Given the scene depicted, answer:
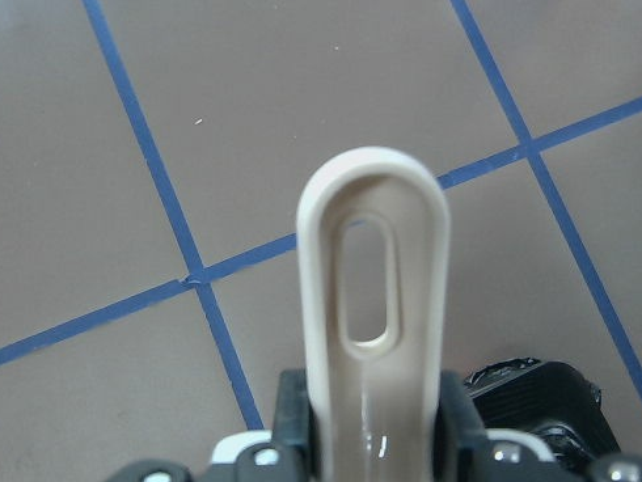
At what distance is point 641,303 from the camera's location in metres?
0.398

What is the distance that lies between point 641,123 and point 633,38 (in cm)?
6.3

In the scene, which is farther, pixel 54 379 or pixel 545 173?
pixel 545 173

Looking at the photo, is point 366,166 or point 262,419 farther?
point 262,419

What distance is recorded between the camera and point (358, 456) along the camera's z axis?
0.497ft

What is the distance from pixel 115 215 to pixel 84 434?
0.137 metres

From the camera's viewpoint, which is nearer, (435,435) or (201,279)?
(435,435)

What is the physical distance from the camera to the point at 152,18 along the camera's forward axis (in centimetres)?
42.2

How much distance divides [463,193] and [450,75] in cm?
8.4

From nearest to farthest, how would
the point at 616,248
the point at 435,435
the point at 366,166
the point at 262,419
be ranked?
the point at 366,166, the point at 435,435, the point at 262,419, the point at 616,248

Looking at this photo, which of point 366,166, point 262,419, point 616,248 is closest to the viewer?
point 366,166

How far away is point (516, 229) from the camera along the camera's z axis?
1.327ft

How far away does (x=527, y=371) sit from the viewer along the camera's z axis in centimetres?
28.9

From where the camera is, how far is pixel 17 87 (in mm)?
411

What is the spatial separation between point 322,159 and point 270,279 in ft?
0.287

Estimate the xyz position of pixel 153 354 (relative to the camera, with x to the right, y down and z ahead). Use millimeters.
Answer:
(-104, 71, 383)

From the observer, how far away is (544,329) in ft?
1.289

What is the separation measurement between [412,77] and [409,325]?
1.033 feet

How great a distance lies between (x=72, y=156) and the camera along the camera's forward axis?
0.404 meters

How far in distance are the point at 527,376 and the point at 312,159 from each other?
198 millimetres

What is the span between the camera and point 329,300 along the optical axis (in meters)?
0.134

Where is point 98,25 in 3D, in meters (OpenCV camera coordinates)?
(-0.151, -0.147, 0.420)

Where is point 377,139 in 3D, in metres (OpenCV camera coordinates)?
(0.038, -0.068, 0.413)
